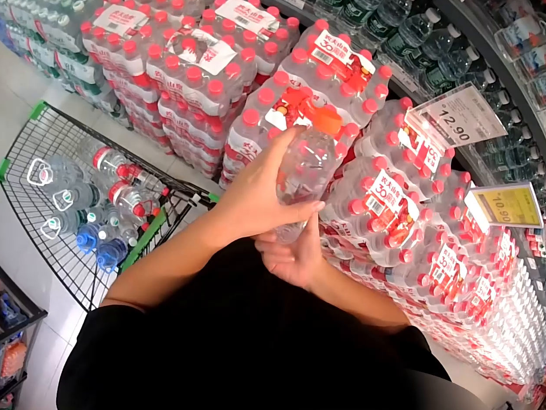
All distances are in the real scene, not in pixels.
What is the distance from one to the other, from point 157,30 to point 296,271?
66.7 cm

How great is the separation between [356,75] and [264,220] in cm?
42.5

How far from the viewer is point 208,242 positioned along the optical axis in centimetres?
31.1

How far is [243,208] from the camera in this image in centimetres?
30.5

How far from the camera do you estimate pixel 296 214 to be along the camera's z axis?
30.7cm

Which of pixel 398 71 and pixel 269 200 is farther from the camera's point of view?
pixel 398 71

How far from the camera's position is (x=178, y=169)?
1410 mm

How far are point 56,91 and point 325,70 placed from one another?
2040mm

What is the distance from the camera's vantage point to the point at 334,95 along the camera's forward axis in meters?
0.60

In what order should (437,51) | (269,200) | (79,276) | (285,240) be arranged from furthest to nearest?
(79,276), (437,51), (285,240), (269,200)

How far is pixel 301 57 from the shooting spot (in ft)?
1.68

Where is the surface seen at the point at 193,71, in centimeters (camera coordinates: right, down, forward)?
(-16.8, -30.1, 52.8)

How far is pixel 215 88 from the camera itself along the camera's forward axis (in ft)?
1.76

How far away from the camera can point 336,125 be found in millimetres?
292

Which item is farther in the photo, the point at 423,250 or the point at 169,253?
the point at 423,250

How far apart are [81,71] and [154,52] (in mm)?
462

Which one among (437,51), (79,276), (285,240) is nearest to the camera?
(285,240)

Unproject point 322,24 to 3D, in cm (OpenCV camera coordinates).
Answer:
(13.2, -42.1, 52.2)

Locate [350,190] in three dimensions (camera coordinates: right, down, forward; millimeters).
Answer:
(174, -34, 586)

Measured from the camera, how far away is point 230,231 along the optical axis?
309 millimetres

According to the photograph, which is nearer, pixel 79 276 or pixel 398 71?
pixel 398 71

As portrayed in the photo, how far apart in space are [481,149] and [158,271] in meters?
0.91

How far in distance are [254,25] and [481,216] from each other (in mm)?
810
